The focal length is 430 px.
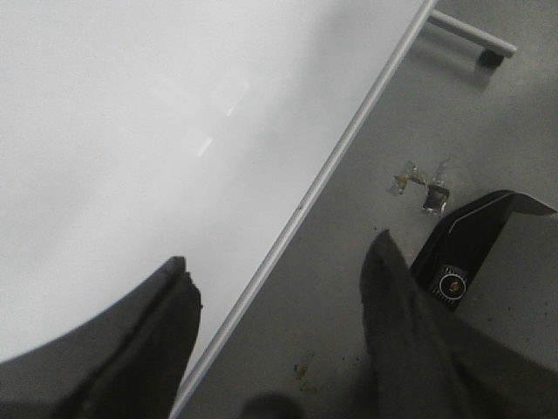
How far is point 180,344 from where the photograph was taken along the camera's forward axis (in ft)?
0.35

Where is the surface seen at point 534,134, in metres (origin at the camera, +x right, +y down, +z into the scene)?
(0.644, -0.140, 1.093)

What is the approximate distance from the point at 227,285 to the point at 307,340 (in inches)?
29.13

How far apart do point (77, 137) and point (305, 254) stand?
881 mm

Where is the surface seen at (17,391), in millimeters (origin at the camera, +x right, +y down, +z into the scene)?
(-39, 30, 64)

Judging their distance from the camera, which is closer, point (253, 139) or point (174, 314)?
point (174, 314)

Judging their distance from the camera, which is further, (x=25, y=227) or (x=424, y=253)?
(x=424, y=253)

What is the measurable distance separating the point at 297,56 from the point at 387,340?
0.30m

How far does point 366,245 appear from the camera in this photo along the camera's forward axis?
109.3cm

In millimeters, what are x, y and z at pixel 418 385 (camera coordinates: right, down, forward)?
(27, 38, 85)

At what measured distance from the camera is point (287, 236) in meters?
0.42

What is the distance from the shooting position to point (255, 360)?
3.530 feet

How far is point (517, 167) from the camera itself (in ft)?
3.55

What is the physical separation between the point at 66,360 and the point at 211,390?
3.671 ft

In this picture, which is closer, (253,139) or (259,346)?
(253,139)

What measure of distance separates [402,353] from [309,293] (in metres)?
1.02

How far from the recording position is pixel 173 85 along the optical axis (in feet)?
0.98

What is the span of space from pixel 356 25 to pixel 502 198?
2.373ft

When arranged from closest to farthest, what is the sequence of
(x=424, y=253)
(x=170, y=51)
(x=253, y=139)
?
1. (x=170, y=51)
2. (x=253, y=139)
3. (x=424, y=253)

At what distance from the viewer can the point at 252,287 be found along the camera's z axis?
418 mm

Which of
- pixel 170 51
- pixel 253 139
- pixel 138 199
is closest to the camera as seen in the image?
pixel 170 51

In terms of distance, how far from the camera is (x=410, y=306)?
9.1 cm

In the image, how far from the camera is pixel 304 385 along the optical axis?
1.05 meters
